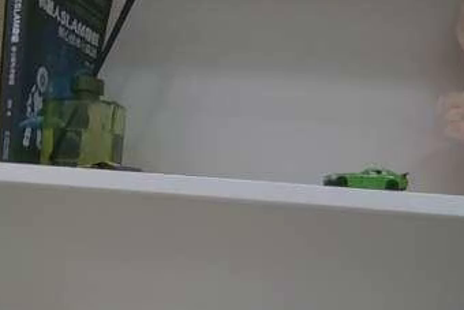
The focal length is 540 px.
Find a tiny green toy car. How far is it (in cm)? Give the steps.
Position in the image: (373, 178)
Endpoints: (328, 175), (407, 181)
Size in pixels = √((407 − 328)² + (181 − 175)²) = 79 px
Actual size ≈ 7.7 cm
Depth = focal length × actual size ÷ size in pixels = 540 × 7.7 ÷ 79 = 52.6 cm
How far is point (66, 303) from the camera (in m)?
0.772
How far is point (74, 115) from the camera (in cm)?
64.0
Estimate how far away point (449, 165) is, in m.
0.712
